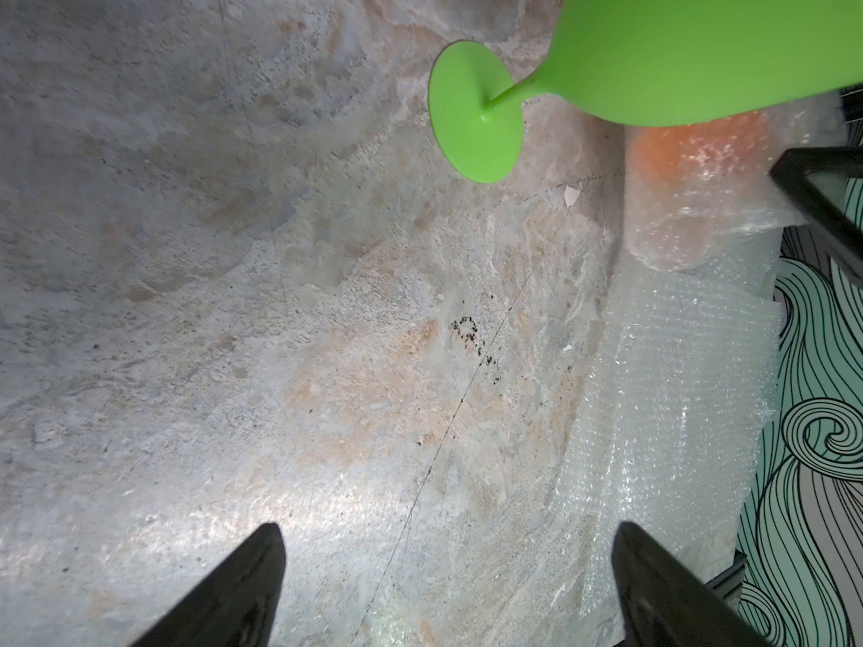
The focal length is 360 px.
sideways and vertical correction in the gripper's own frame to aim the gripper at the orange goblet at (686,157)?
right: 6.2 inches and up: 3.0 inches
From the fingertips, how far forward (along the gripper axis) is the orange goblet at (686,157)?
about 7.8 inches
